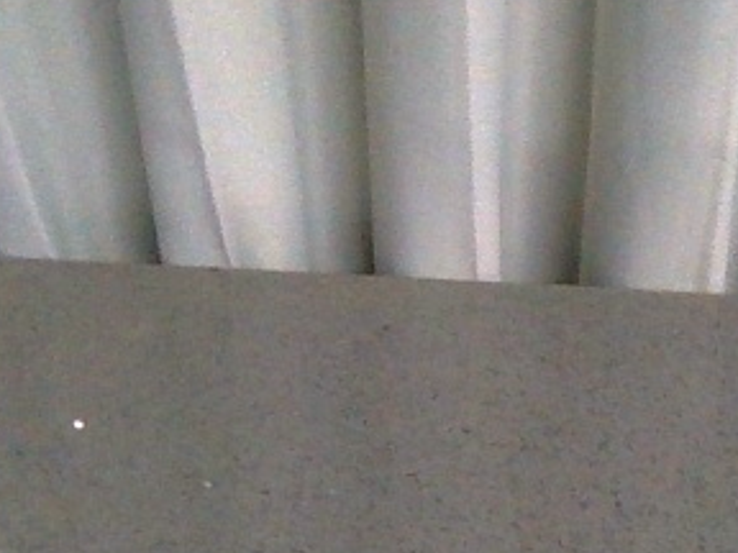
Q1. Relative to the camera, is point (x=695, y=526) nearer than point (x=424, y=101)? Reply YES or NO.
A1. YES

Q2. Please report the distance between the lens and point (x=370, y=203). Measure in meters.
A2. About 0.635 meters from the camera.

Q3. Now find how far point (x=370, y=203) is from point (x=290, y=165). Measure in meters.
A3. Somewhere around 0.052 meters.

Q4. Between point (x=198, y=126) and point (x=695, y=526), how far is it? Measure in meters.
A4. Around 0.338 meters.

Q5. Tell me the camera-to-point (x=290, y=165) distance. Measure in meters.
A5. About 0.628 meters.

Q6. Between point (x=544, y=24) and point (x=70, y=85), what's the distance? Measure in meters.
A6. ~0.271 meters

